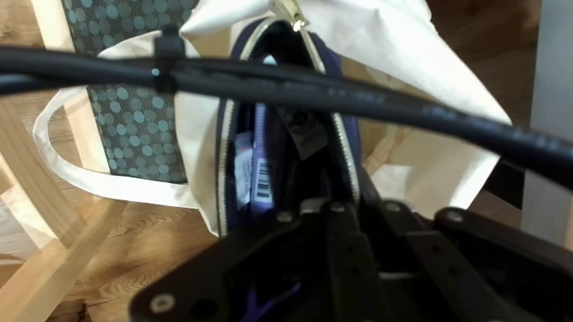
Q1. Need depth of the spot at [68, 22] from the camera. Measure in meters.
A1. 0.431

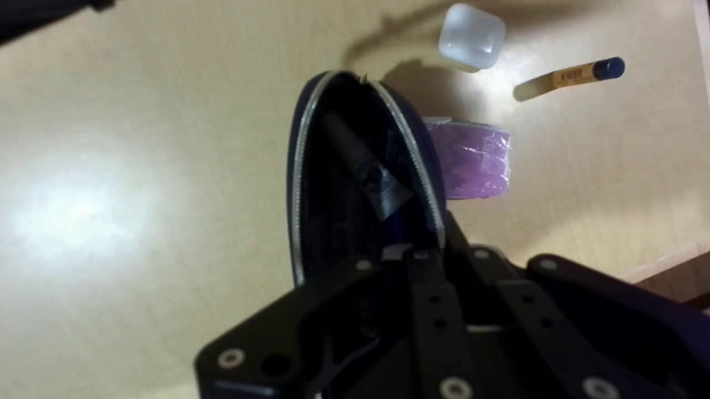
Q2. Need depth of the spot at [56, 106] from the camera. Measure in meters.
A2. 0.302

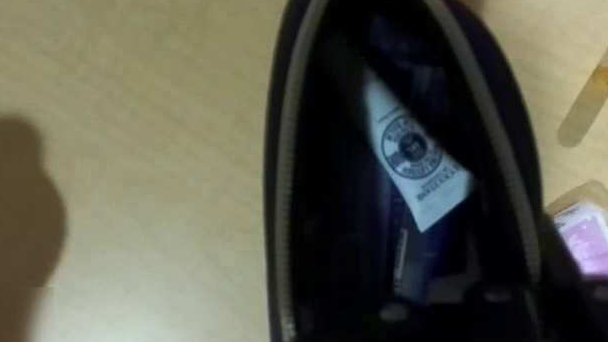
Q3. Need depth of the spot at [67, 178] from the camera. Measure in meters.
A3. 0.386

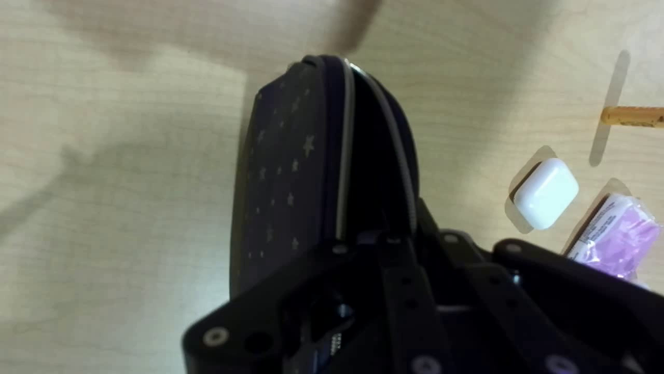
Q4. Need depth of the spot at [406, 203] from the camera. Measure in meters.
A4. 0.141

